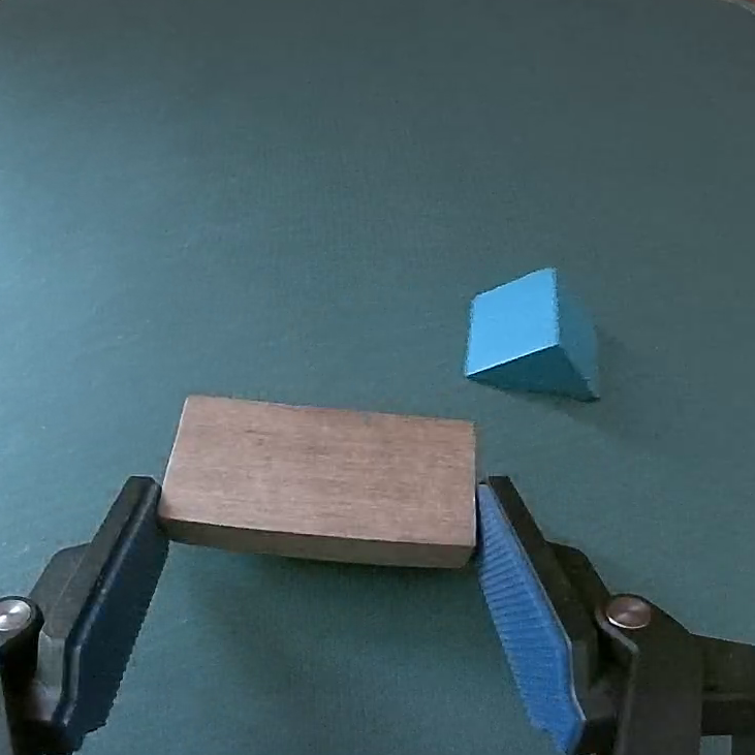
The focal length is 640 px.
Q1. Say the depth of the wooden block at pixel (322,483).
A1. 4.4 in.

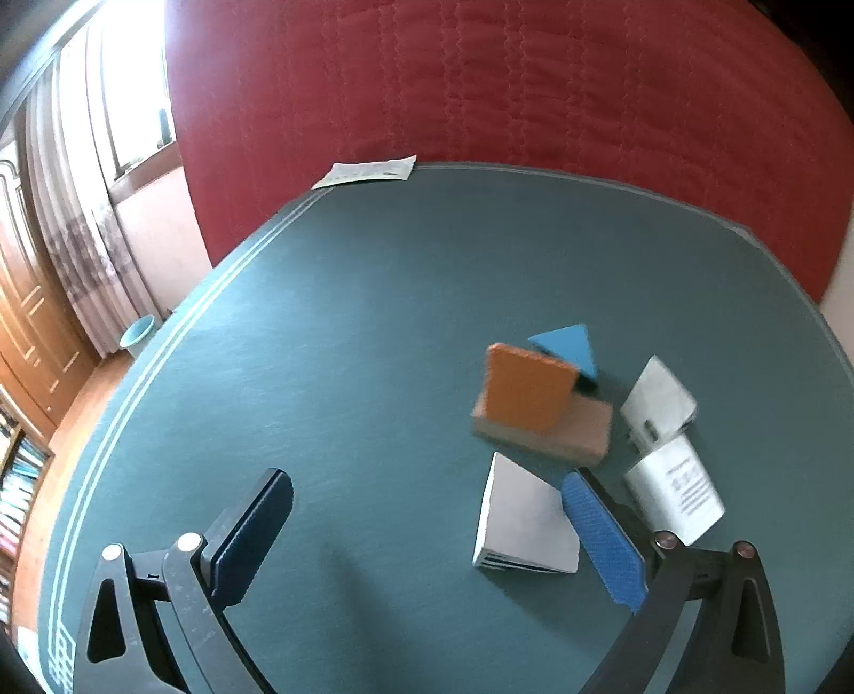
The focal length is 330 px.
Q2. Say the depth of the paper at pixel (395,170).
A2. 18.3 in.

